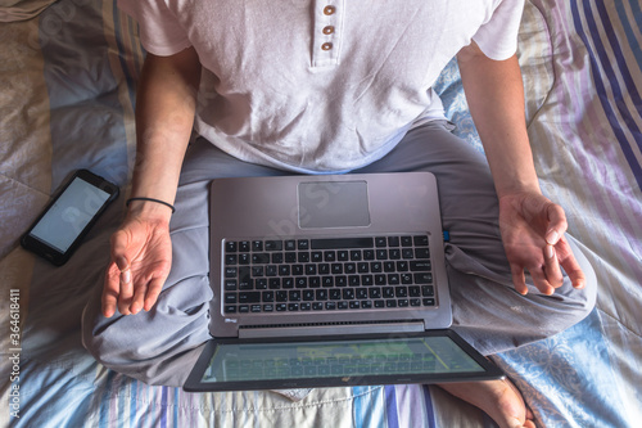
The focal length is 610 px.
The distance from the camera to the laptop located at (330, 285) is 81 cm.
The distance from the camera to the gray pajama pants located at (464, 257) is 81 cm.
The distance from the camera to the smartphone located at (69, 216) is 96 cm.
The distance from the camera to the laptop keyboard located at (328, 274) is 81 cm.
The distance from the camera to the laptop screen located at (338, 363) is 72 cm.
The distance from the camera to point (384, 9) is 64 cm.
